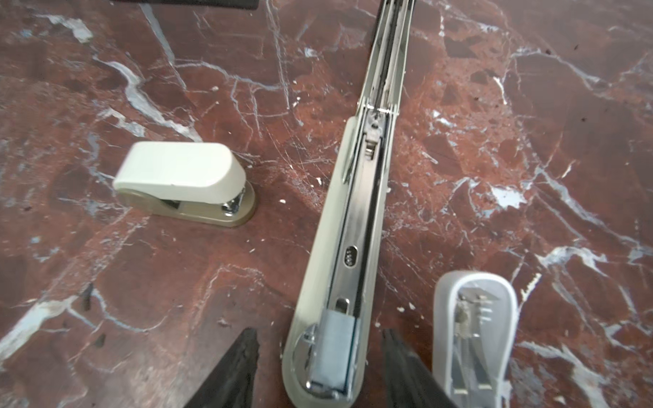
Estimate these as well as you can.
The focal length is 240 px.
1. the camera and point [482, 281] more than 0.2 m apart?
no
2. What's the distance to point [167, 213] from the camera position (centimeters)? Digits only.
12.8
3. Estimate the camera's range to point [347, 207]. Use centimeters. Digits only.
11.5
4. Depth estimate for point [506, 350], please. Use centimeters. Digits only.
9.8
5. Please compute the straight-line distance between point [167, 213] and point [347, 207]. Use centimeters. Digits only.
9.7
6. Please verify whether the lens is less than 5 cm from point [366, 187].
no
